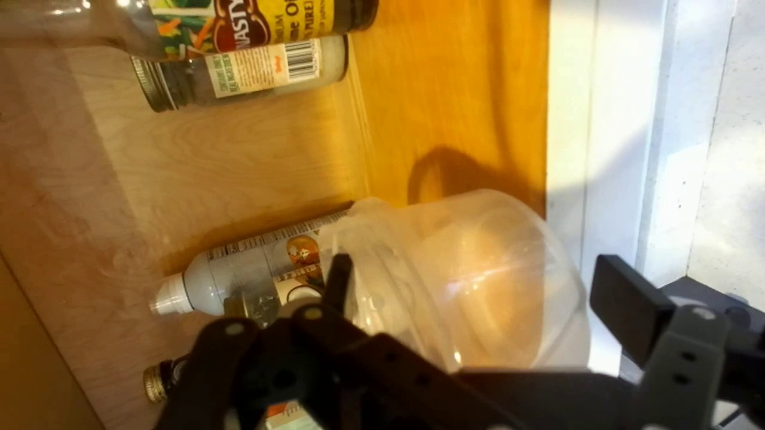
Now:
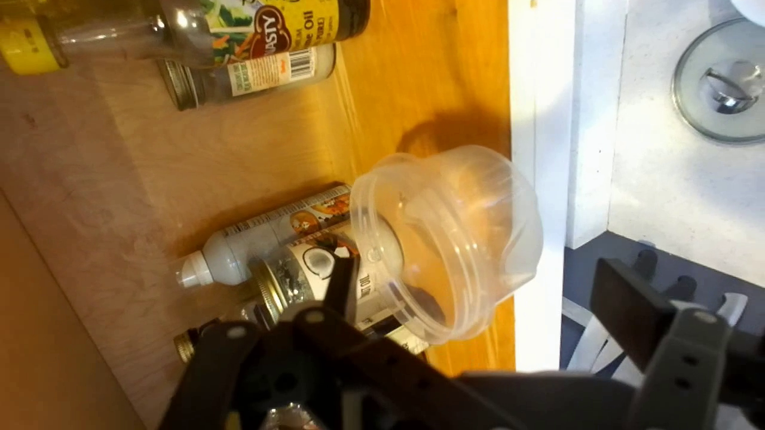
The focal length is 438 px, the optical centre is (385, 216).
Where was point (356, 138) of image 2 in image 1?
[369, 155]
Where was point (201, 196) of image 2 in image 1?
[192, 209]
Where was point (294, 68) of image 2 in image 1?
[292, 67]
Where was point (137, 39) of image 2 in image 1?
[60, 20]
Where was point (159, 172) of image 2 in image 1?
[144, 180]
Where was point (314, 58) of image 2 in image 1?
[318, 55]
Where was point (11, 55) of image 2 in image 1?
out of view
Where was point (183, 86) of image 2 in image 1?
[153, 83]
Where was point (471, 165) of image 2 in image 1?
[480, 218]
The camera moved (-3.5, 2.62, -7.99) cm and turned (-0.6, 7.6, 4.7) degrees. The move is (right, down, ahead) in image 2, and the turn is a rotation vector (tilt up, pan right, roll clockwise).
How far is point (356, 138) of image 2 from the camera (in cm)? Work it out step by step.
Match in image 1: (369, 155)
Lens distortion: small
Corrected for the turn = (369, 155) rotated by (0.6, -7.6, -4.7) degrees = (305, 153)
Disparity in x = 305 - 356 = -51 px
Pixels from centre = 305 - 385 = -80 px
Depth = (focal length * move right - pixels from centre * move ahead) / disparity = (438 * (-3.5) - (-80) * (-7.99)) / (-51) = (-1533 - 639.2) / (-51) = -2172.2 / (-51) = 42.6 cm
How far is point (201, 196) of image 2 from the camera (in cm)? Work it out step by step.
Match in image 1: (192, 209)
Lens distortion: small
Corrected for the turn = (192, 209) rotated by (0.6, -7.6, -4.7) degrees = (118, 223)
Disparity in x = 118 - 201 = -83 px
Pixels from centre = 118 - 385 = -267 px
Depth = (focal length * move right - pixels from centre * move ahead) / disparity = (438 * (-3.5) - (-267) * (-7.99)) / (-83) = (-1533 - 2133.33) / (-83) = -3666.33 / (-83) = 44.2 cm
